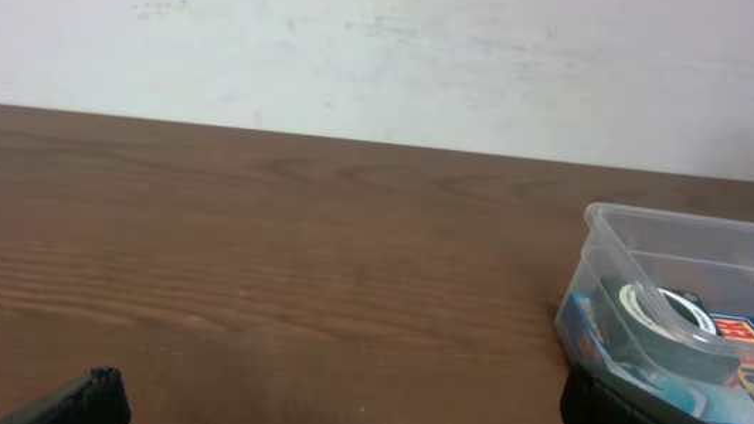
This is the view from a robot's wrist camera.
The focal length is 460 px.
**How far from the tips of my gripper is the container located at 672,314, in centimeters? Number only.**
22.9

